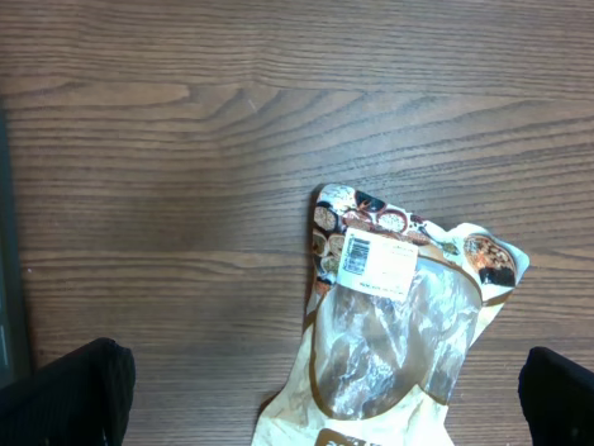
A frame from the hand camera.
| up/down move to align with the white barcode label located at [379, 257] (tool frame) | Down 2.7 in |
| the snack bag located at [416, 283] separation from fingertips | 7.4 in |
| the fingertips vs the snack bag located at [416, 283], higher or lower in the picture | Lower |
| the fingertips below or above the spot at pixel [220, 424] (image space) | Above |
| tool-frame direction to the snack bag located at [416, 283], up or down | Down |
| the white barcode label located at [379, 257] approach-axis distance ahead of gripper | 6.4 in |
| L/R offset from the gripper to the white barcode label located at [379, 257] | Right 1.4 in |
